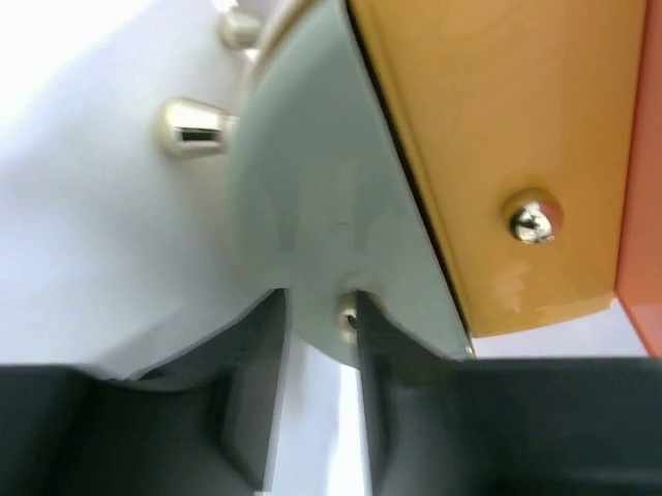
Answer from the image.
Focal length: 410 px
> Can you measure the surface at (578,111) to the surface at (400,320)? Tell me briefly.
Looks like 10.4 centimeters.
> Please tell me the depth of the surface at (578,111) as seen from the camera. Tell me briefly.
12.2 centimeters from the camera.
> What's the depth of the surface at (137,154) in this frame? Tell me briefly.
Estimated at 15.4 centimeters.
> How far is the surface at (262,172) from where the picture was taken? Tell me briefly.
12.8 centimeters, roughly.
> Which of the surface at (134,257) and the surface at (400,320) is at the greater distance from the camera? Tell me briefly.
The surface at (400,320) is further.
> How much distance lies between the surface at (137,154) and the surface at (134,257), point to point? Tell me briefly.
Roughly 4.3 centimeters.
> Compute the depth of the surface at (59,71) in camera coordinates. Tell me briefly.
About 13.1 centimeters from the camera.
